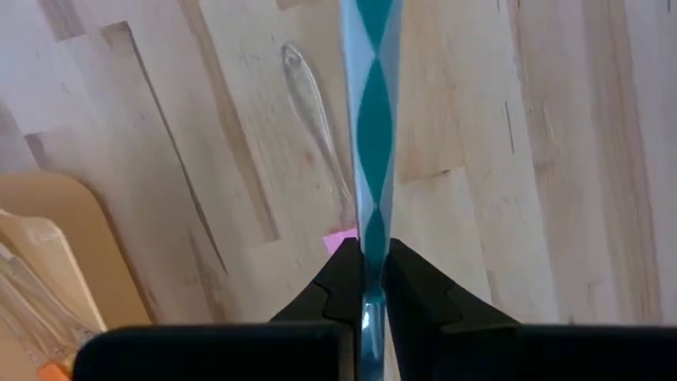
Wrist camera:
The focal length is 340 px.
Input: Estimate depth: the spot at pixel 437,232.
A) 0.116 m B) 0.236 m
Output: B
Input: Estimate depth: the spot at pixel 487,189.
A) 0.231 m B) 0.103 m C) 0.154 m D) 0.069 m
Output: A
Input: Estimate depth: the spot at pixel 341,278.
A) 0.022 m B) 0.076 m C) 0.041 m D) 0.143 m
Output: B
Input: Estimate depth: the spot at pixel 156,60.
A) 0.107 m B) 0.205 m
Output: B
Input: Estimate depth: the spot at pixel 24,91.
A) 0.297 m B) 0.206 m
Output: B
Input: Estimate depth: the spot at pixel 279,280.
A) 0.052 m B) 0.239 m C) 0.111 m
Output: B
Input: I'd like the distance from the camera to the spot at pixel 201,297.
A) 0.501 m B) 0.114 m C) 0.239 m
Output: C
